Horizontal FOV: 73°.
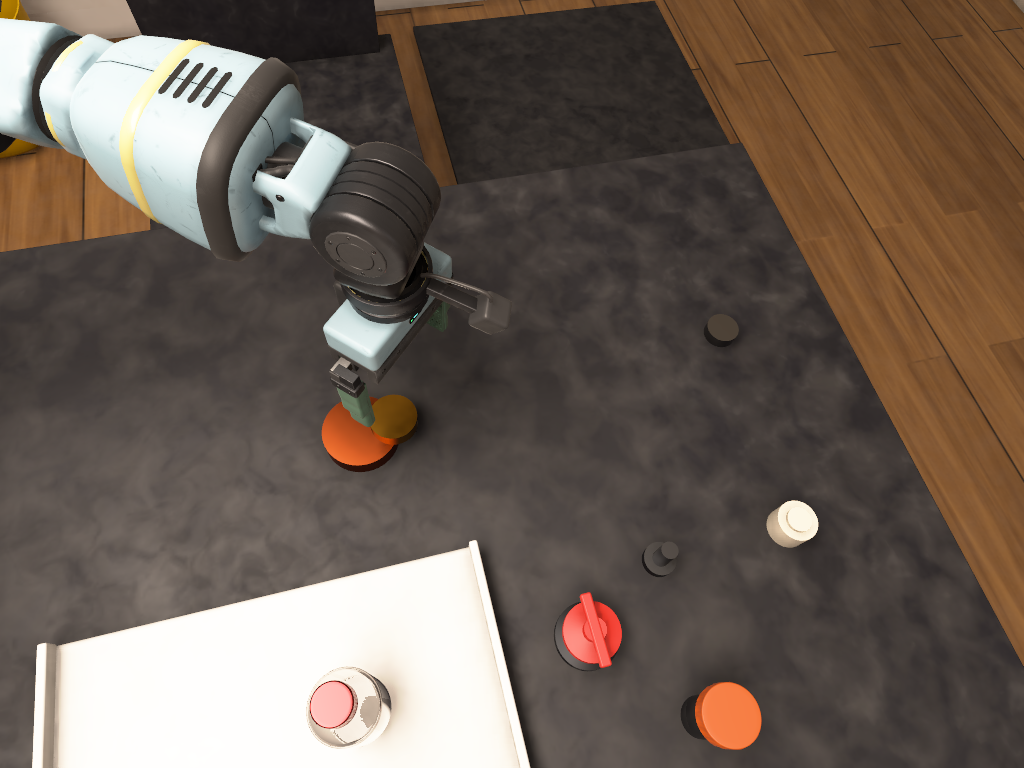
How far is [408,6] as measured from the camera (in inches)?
86.12

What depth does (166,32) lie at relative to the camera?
124.4 cm

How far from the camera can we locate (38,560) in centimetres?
63.8

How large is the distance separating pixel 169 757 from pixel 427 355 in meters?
0.433

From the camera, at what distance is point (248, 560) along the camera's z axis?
650mm

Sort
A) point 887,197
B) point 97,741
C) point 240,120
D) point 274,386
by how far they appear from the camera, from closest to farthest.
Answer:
point 240,120 → point 97,741 → point 274,386 → point 887,197

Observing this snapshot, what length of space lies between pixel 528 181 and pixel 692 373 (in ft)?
1.073

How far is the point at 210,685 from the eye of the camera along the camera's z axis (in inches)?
23.22

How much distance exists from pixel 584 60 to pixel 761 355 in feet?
5.324

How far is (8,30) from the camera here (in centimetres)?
40.9

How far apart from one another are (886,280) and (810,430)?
51.56 inches

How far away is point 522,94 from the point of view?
2017mm

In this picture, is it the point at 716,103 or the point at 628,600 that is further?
the point at 716,103

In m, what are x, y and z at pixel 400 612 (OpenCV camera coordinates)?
(-0.101, 0.208, 0.627)

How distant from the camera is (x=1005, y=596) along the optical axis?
1.467m

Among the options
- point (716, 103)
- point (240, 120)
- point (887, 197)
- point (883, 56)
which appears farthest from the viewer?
point (883, 56)

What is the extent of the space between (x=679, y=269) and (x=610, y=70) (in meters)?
1.494

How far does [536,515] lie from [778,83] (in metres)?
1.984

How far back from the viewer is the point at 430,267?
513 mm

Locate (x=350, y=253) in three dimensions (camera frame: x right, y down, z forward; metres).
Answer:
(-0.103, -0.084, 0.441)

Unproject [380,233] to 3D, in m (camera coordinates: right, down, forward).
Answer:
(-0.080, -0.092, 0.420)

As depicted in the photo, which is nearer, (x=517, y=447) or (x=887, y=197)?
(x=517, y=447)
